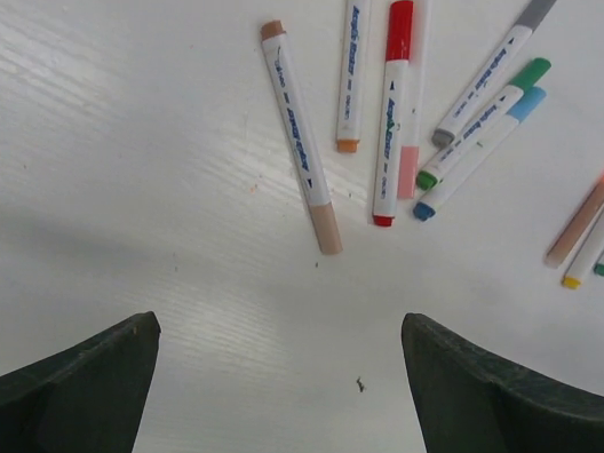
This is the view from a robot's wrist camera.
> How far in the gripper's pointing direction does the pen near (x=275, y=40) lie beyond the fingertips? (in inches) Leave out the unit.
5.6
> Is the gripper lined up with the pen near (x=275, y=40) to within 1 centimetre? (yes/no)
no
